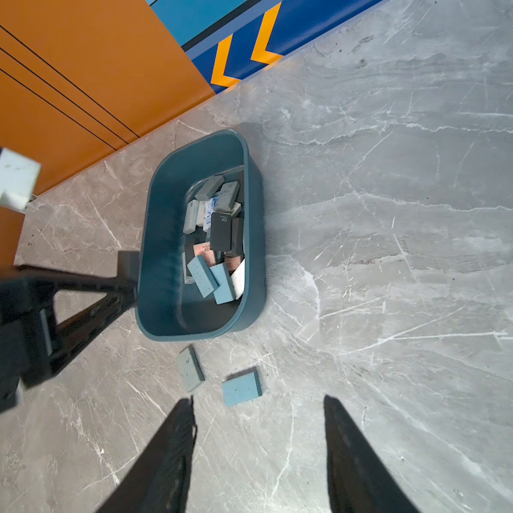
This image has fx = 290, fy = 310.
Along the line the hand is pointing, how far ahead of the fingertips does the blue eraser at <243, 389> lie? About 16.0 centimeters.
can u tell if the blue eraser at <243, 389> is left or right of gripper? Left.
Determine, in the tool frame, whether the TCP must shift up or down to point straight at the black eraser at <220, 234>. Down.
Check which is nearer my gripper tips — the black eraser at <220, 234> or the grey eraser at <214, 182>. The black eraser.
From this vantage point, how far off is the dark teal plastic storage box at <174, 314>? About 39.5 centimeters.
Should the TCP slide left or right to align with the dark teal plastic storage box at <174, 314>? Left.
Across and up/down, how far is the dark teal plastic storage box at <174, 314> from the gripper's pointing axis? Left: 11.7 centimeters / down: 16.2 centimeters.
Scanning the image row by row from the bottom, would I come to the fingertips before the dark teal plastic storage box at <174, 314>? Yes.
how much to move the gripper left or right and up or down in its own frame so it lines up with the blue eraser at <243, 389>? Left: 1.9 centimeters / down: 18.4 centimeters.
